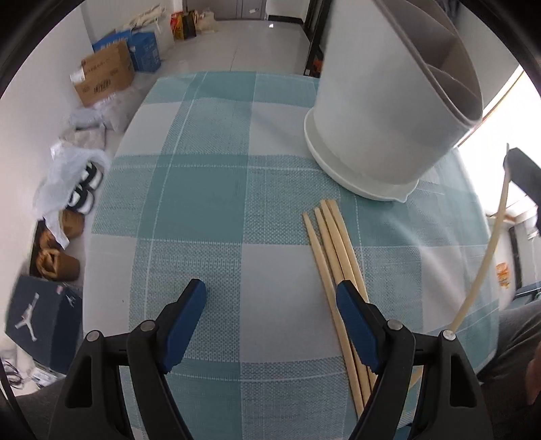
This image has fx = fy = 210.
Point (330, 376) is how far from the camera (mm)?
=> 106 millimetres.
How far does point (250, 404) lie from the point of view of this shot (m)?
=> 0.095 metres.
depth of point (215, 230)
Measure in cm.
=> 13.1 centimetres.
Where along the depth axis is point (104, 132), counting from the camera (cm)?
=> 62.9 centimetres.
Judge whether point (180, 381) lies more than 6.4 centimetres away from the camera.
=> Yes.
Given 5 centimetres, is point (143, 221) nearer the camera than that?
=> No.
